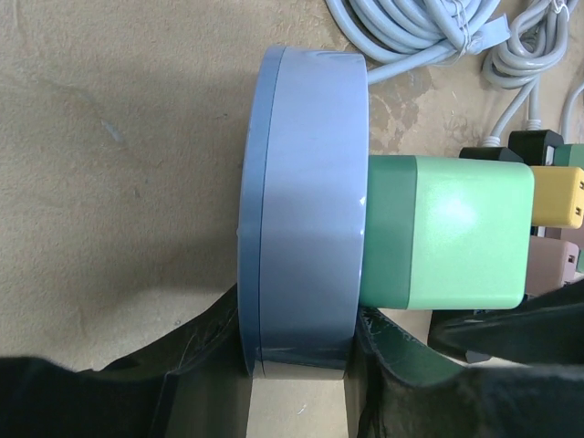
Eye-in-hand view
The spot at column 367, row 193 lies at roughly 10 centimetres from the camera.
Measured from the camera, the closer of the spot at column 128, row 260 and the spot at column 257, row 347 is the spot at column 257, row 347.
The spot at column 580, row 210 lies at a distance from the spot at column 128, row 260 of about 28 centimetres.
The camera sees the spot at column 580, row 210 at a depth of 26 centimetres.
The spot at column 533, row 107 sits 35 centimetres from the camera.
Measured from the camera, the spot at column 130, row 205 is 15 centimetres away.
